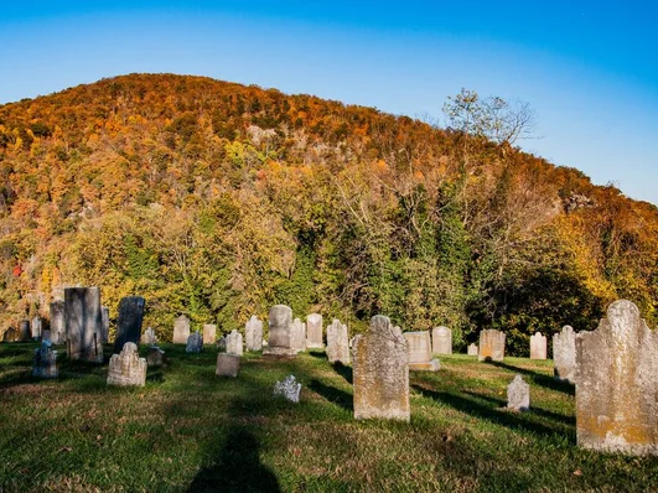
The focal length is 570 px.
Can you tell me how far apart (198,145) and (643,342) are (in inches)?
2666

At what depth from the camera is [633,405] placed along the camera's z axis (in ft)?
22.2

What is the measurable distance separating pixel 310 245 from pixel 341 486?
105 ft

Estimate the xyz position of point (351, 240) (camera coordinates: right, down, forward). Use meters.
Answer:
(1.41, -0.36, 35.88)

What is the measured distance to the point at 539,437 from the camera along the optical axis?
7.26m

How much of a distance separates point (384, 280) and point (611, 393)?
2595cm

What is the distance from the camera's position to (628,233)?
42601 mm

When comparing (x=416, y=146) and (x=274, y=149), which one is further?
(x=274, y=149)

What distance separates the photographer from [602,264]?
3937 cm

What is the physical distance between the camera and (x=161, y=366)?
1493 centimetres

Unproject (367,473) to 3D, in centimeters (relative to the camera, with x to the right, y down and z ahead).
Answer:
(38, 228, 568)

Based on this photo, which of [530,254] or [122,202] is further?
[122,202]

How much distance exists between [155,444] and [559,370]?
38.7ft

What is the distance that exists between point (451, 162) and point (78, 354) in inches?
1148

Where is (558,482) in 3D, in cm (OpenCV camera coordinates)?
(219, 226, 547)

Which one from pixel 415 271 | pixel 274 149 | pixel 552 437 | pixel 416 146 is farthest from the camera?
pixel 274 149

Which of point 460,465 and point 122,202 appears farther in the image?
point 122,202

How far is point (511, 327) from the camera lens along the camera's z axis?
31845mm

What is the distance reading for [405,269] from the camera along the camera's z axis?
32474 mm

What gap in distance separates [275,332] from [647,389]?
13.7 m

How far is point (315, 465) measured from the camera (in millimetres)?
6018

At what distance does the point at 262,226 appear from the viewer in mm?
40596

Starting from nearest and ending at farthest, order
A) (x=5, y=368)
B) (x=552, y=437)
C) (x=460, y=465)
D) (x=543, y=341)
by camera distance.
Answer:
1. (x=460, y=465)
2. (x=552, y=437)
3. (x=5, y=368)
4. (x=543, y=341)
